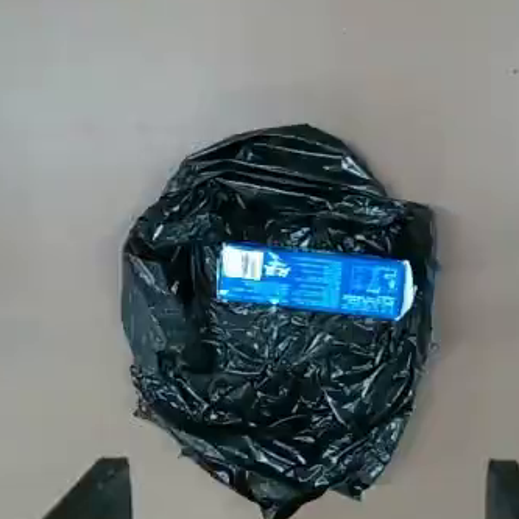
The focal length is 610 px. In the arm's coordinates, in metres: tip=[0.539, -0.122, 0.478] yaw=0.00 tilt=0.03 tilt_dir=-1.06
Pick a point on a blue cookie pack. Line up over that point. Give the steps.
Blue cookie pack: pixel (315, 281)
Spot straight below the gripper: (336, 258)
Error right in the picture: about -0.019 m
Error up in the picture: about -0.021 m
Picture right, in the arm's axes = (cos(yaw), sin(yaw)) = (cos(0.00), sin(0.00)) = (1.000, 0.000)
Picture up, in the arm's axes = (-sin(yaw), cos(yaw)) = (0.000, 1.000)
Move = error right * picture right + error up * picture up = -0.019 * (1.000, 0.000) + (-0.021) * (0.000, 1.000) = (-0.019, -0.021) m
Goal = tip + move = (0.539, -0.122) + (-0.019, -0.021) = (0.520, -0.143) m
Distance to move = sqrt((-0.019)^2 + (-0.021)^2) = 0.028 m
Lined up already (within 0.02 m)? 0.028 >= 0.02, so no
